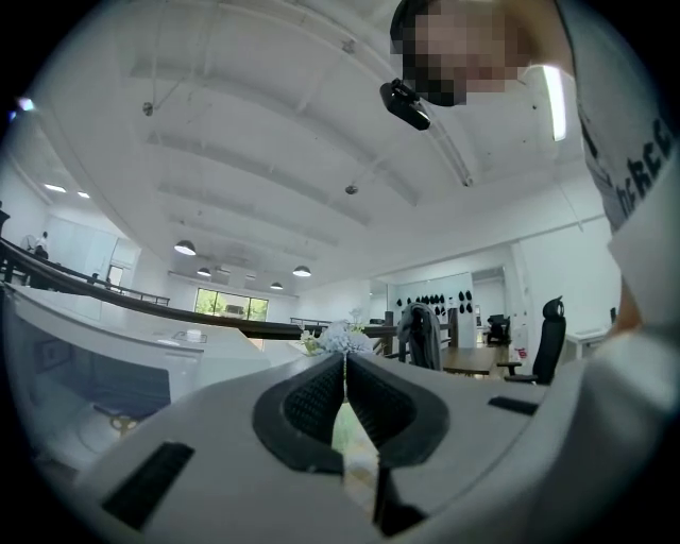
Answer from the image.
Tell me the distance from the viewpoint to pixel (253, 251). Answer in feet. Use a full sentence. Looking through the camera, pixel (253, 251) is about 17.2 ft away.
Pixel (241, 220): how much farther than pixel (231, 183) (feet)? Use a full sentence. Relative to pixel (231, 183), pixel (241, 220) is further back by 3.6 ft.
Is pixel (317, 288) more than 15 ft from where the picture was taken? Yes.
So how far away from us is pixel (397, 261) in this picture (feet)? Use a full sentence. The range from the camera to pixel (397, 261) is 10.9 ft.
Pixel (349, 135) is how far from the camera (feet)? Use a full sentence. Along the camera's viewing axis, pixel (349, 135) is 6.6 ft out.
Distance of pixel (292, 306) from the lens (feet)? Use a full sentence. The distance between the camera and pixel (292, 306) comes out to 18.7 ft.
